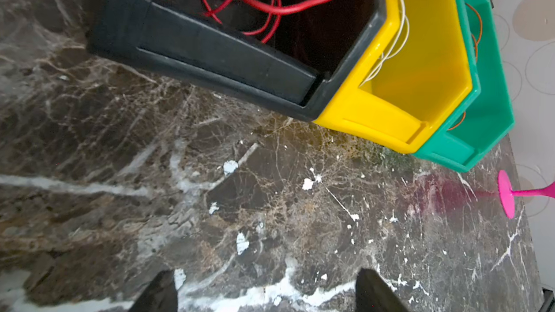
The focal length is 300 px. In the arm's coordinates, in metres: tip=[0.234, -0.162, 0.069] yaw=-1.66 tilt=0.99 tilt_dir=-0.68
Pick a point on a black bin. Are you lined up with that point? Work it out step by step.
Black bin: pixel (159, 34)
Where the gripper would land, going straight down: (182, 265)
Error right in the image ≈ -0.035 m
Error up in the image ≈ 0.083 m
Image right, in the arm's axes = (cos(yaw), sin(yaw)) = (cos(-1.66), sin(-1.66)) = (-0.089, -0.996)
Image up, in the arm's axes = (-sin(yaw), cos(yaw)) = (0.996, -0.089)
Move = error right × image right + error up × image up = -0.035 × (-0.089, -0.996) + 0.083 × (0.996, -0.089) = (0.086, 0.027) m
Target = tip + move = (0.234, -0.162) + (0.086, 0.027) = (0.320, -0.135) m
Distance to move = √(0.086² + 0.027²) = 0.090 m
Lined up (within 0.02 m)? 0.090 ≥ 0.02, so no
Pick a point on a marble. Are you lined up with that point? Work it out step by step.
Marble: pixel (46, 173)
Where the gripper would land, going straight down: (182, 265)
Error right in the image ≈ -0.058 m
Error up in the image ≈ 0.036 m
Image right, in the arm's axes = (cos(yaw), sin(yaw)) = (cos(-1.66), sin(-1.66)) = (-0.089, -0.996)
Image up, in the arm's axes = (-sin(yaw), cos(yaw)) = (0.996, -0.089)
Move = error right × image right + error up × image up = -0.058 × (-0.089, -0.996) + 0.036 × (0.996, -0.089) = (0.041, 0.055) m
Target = tip + move = (0.234, -0.162) + (0.041, 0.055) = (0.275, -0.107) m
Distance to move = √(0.041² + 0.055²) = 0.069 m
Lined up (within 0.02 m)? 0.069 ≥ 0.02, so no
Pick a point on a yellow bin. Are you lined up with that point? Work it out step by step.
Yellow bin: pixel (394, 109)
Where the gripper would land, going straight down: (182, 265)
Error right in the image ≈ 0.127 m
Error up in the image ≈ 0.087 m
Image right, in the arm's axes = (cos(yaw), sin(yaw)) = (cos(-1.66), sin(-1.66)) = (-0.089, -0.996)
Image up, in the arm's axes = (-sin(yaw), cos(yaw)) = (0.996, -0.089)
Move = error right × image right + error up × image up = 0.127 × (-0.089, -0.996) + 0.087 × (0.996, -0.089) = (0.075, -0.134) m
Target = tip + move = (0.234, -0.162) + (0.075, -0.134) = (0.309, -0.296) m
Distance to move = √(0.075² + (-0.134)²) = 0.154 m
Lined up (within 0.02 m)? 0.154 ≥ 0.02, so no
